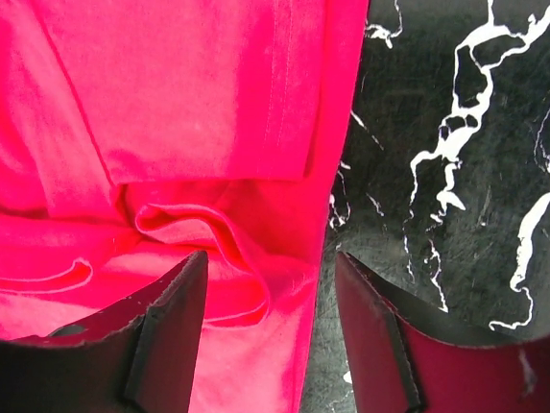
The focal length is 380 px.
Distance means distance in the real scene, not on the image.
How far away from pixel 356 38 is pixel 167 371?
15.0 centimetres

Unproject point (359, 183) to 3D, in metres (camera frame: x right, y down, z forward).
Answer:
(0.042, -0.011, 0.187)

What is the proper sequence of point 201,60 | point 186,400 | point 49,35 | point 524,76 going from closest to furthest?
point 186,400
point 524,76
point 201,60
point 49,35

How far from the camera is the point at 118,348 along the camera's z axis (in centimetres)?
6.5

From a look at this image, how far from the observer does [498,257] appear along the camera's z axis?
17.6 cm

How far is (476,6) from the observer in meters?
0.157

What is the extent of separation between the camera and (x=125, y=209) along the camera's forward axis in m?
0.219

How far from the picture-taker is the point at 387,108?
0.577 feet

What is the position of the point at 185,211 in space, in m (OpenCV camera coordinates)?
(-0.044, 0.003, 0.185)

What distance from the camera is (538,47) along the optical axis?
0.154 metres

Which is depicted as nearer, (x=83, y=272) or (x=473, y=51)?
(x=473, y=51)

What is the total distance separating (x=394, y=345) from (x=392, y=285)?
0.030 meters

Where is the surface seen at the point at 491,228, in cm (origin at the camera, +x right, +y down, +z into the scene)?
(10.1, 1.0, 17.4)

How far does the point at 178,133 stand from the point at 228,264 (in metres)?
0.072

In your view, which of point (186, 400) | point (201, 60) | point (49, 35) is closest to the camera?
point (186, 400)

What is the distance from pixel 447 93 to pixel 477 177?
0.040m

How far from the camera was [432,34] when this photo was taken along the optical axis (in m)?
0.164

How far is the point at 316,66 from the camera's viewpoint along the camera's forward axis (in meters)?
0.169

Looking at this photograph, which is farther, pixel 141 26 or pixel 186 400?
pixel 141 26

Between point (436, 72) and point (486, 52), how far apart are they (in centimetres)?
2.1

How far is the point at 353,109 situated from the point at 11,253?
0.211 m

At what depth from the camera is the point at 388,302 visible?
0.093m
